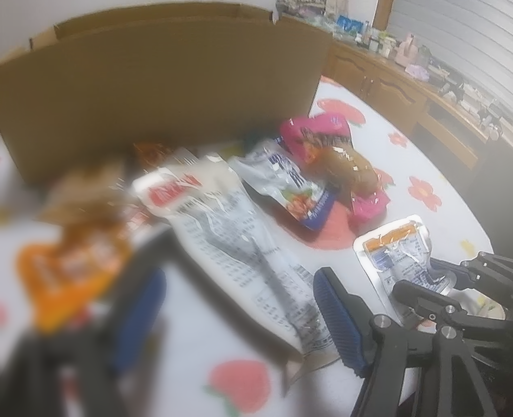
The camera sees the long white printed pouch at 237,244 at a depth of 14.5 cm.
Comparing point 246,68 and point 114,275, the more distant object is point 246,68.
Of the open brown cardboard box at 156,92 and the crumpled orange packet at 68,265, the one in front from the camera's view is the crumpled orange packet.
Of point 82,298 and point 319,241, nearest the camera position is point 82,298.
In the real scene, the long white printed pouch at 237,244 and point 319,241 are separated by 6.9 cm, point to point.
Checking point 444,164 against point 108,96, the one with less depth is point 108,96.
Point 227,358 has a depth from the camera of 12.0 cm.
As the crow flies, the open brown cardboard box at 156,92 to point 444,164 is 167.1 cm.
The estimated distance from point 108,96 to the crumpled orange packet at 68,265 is 12.3 cm.
